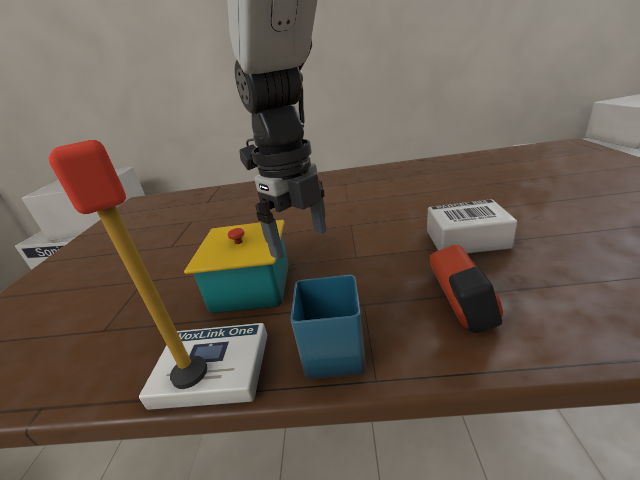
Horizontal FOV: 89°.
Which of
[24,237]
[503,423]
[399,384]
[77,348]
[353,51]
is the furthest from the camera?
[24,237]

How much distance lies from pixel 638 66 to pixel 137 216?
270.9 centimetres

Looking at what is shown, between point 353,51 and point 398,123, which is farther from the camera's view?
point 398,123

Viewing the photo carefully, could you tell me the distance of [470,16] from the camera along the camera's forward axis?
5.745 ft

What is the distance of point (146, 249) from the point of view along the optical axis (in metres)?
0.804

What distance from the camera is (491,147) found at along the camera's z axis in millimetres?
2094

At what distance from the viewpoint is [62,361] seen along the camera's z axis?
50.3 centimetres

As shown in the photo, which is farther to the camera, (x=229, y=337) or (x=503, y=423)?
(x=503, y=423)

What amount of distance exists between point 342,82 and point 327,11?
1.174ft

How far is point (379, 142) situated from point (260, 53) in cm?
190.7

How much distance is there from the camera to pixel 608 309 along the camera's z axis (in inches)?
17.38

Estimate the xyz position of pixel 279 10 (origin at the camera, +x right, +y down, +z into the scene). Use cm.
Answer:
(-3.3, -18.7, 26.4)

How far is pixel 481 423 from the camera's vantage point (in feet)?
3.425

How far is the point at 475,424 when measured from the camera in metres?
1.044

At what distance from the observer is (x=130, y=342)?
51.8cm

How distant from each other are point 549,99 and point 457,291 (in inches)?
84.88

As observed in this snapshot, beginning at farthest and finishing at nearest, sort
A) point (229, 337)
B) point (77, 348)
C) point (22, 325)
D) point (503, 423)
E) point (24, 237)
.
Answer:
point (24, 237) > point (503, 423) > point (22, 325) > point (77, 348) > point (229, 337)

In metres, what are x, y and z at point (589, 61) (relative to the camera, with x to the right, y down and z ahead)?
(1.541, -1.020, 1.849)

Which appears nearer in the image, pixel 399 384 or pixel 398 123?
pixel 399 384

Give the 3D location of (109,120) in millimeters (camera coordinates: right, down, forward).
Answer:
(-1327, -753, 2038)

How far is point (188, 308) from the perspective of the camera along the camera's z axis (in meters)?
0.574

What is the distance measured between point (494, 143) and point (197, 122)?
1899 mm

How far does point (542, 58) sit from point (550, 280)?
195.5 cm
